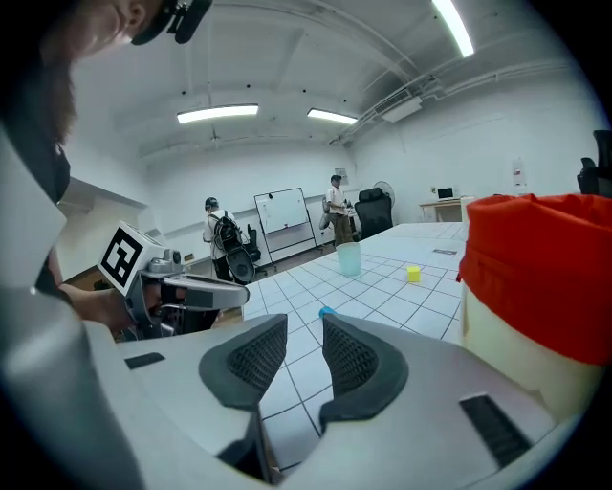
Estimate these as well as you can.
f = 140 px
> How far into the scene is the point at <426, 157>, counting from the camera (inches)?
99.2 in
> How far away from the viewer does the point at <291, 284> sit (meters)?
0.508 m
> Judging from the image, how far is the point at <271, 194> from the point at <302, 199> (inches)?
32.7 in
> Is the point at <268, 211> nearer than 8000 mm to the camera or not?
yes
